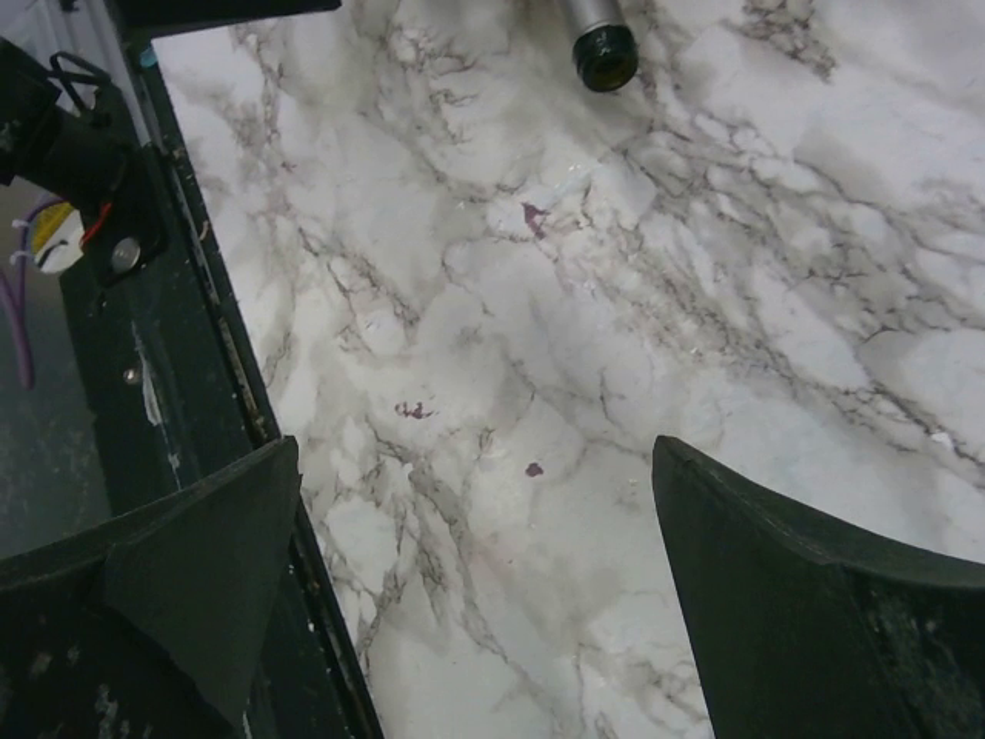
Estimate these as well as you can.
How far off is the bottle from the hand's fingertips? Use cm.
20.3
